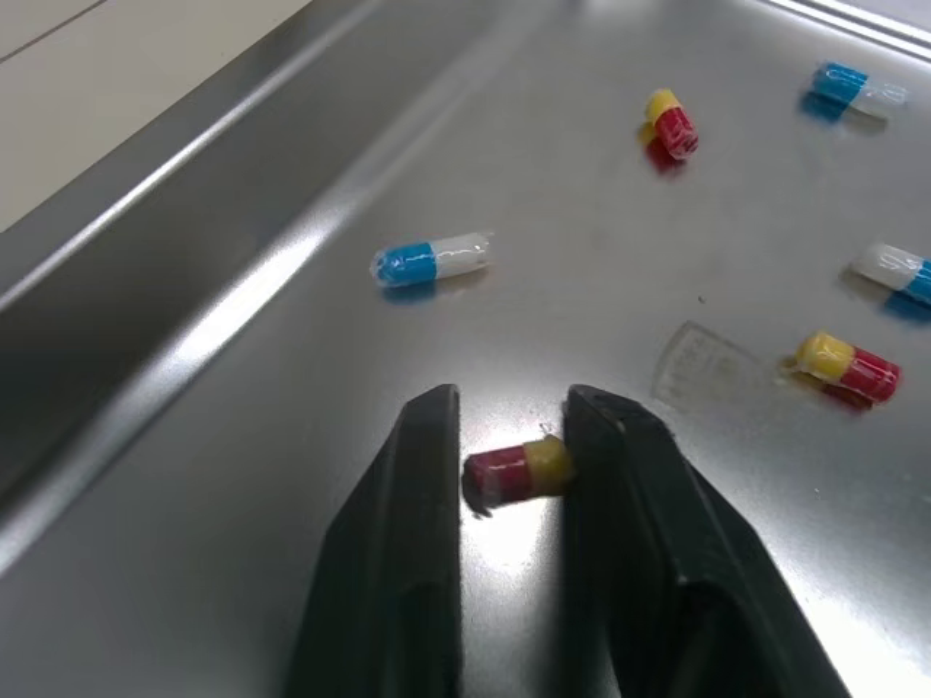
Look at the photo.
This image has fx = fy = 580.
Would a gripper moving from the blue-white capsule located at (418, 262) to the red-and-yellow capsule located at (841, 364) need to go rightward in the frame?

yes

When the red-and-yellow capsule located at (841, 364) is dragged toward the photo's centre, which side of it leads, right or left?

left

